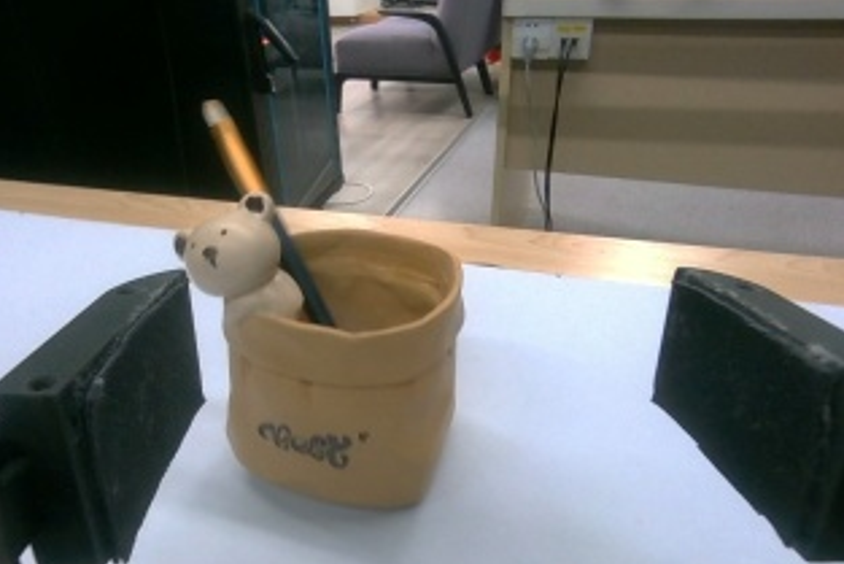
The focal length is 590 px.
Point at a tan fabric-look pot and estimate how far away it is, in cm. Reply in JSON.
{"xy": [343, 392], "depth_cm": 17.4}
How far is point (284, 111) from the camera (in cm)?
165.4
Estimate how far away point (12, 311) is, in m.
0.331
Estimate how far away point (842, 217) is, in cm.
196.2
